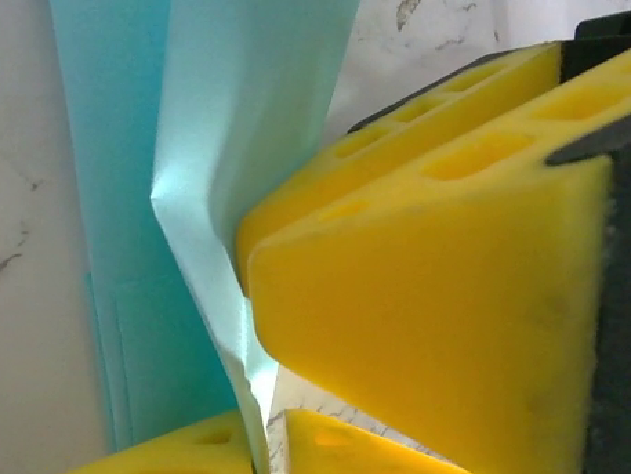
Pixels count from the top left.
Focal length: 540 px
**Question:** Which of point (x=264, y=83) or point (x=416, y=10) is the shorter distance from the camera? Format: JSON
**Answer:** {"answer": "point (x=264, y=83)"}

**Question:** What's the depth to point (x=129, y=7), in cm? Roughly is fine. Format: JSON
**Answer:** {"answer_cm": 8}

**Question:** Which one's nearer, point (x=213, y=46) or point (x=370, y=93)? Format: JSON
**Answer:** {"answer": "point (x=213, y=46)"}

